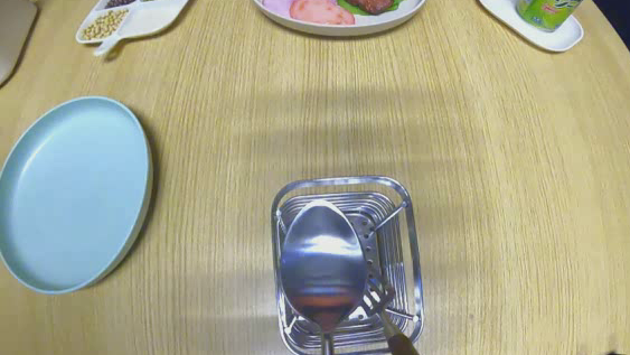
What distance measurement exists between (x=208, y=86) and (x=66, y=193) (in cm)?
18.5

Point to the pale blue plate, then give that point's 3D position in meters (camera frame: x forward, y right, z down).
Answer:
(73, 192), at (0.303, -0.235, 0.006)

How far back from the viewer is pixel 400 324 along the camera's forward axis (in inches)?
10.10

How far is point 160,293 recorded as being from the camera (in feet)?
0.907

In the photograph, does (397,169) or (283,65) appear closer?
(397,169)

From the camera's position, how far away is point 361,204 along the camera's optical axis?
29.0cm

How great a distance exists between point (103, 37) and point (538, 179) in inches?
20.19

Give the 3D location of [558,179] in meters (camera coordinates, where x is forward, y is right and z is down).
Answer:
(0.289, 0.226, -0.006)

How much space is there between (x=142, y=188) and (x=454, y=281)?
26.6cm

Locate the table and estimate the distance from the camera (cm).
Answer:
(500, 150), 30.1 cm

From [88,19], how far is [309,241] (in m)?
0.486

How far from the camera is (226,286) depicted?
27.6cm

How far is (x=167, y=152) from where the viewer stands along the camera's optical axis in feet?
1.058

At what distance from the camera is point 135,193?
295 mm

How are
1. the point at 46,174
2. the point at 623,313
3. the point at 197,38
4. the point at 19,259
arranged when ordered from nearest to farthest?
1. the point at 623,313
2. the point at 19,259
3. the point at 46,174
4. the point at 197,38

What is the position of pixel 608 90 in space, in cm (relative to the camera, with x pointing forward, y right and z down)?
(33.0, 34.9, -14.1)

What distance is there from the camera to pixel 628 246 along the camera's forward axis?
26.0 cm

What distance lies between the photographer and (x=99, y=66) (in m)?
0.373

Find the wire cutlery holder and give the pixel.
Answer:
(414,264)

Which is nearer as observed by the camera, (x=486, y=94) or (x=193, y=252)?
(x=193, y=252)
